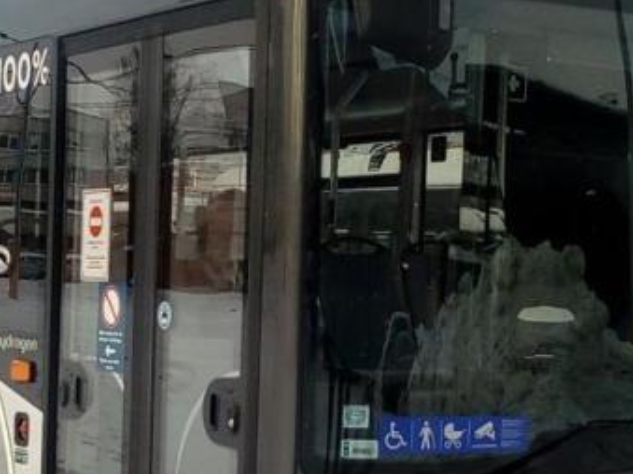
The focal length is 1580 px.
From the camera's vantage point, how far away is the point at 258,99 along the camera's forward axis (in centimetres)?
455

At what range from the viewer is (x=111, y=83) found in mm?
5385

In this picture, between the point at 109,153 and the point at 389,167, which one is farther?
the point at 109,153

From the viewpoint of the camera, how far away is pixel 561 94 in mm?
4637

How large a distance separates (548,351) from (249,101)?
113 cm

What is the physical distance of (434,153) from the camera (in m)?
4.43

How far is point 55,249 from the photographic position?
561cm

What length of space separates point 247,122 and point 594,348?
1213 mm

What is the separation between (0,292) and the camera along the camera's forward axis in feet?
19.6

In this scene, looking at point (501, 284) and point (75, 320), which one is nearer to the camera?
point (501, 284)

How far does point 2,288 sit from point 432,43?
2485mm

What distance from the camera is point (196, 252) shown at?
16.0 ft

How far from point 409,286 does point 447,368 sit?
254 millimetres

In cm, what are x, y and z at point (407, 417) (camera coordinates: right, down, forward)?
(25, 50, 438)

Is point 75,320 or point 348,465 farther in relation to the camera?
point 75,320

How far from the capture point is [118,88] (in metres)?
5.34

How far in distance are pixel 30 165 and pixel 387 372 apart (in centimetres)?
203

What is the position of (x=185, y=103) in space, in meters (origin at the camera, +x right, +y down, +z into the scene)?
(-0.41, -0.42, 4.96)

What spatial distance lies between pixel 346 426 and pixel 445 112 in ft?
3.03

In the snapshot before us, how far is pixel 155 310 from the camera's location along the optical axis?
16.5 feet

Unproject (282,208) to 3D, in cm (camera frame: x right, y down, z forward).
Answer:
(-9, -8, 443)
